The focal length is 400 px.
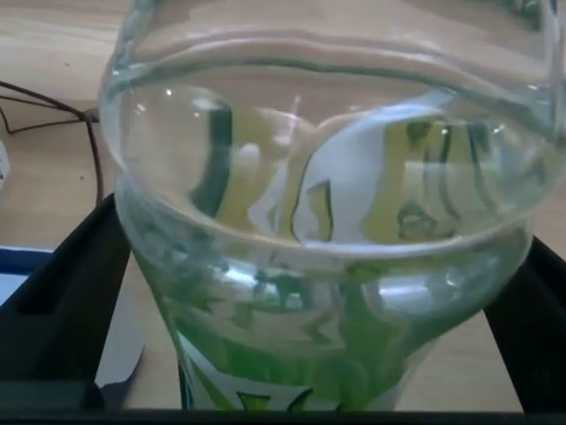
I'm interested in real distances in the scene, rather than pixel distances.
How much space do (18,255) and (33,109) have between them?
0.365m

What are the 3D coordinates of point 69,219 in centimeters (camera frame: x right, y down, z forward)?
(-16.7, 0.5, 30.1)

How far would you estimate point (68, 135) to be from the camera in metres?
0.411

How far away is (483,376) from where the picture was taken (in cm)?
20.9

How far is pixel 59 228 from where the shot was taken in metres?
0.292

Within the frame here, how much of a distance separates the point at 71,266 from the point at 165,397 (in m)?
0.134

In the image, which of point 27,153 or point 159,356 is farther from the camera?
point 27,153

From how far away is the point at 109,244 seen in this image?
9.5cm

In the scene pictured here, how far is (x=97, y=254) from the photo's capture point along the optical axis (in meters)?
0.090

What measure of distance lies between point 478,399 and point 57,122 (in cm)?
46.6

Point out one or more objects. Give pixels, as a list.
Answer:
- green bottle [340,237]

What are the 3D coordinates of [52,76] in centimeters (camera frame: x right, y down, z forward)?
(-28.9, -17.1, 48.3)

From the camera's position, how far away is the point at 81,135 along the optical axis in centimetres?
41.2

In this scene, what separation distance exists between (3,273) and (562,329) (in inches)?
7.56

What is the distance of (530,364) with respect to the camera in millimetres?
86

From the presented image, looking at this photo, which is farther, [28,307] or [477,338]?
[477,338]

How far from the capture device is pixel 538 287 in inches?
3.31

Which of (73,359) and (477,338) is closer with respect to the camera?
(73,359)
